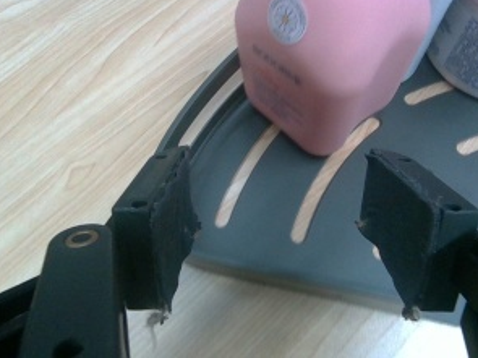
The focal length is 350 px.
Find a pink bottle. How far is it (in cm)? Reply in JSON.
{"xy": [332, 23], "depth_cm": 13.0}
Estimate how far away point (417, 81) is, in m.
0.21
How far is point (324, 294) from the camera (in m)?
0.17
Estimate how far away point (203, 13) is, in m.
0.26
